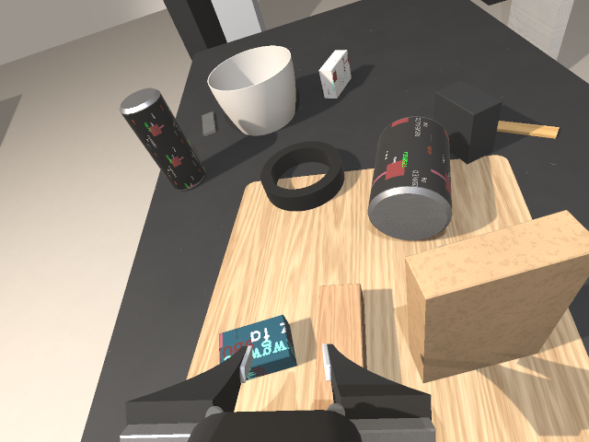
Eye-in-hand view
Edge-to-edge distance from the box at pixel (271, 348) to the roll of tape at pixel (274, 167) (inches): 5.6
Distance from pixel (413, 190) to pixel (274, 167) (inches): 8.1
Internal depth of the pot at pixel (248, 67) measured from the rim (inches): 3.3
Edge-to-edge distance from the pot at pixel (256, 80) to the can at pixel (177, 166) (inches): 2.9
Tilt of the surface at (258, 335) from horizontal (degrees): 0
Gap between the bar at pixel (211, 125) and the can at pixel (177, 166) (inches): 3.2
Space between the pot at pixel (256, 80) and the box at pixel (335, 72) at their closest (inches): 1.5
